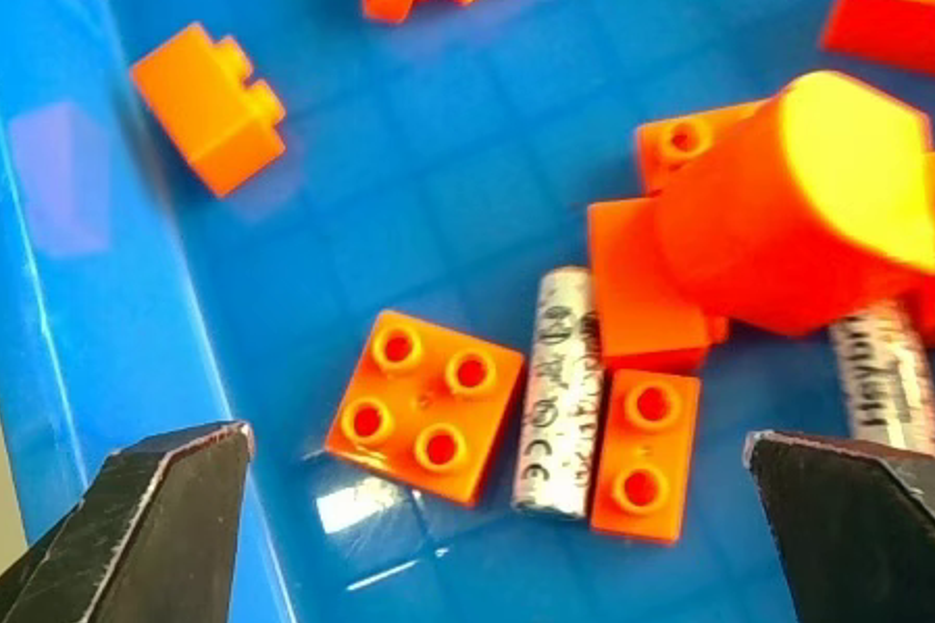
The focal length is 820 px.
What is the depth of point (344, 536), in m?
0.16
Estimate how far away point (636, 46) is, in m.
0.18
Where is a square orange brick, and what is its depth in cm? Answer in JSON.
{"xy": [423, 405], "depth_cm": 15.6}
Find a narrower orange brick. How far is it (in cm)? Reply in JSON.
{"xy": [646, 457], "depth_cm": 14.8}
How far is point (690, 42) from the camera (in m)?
0.18
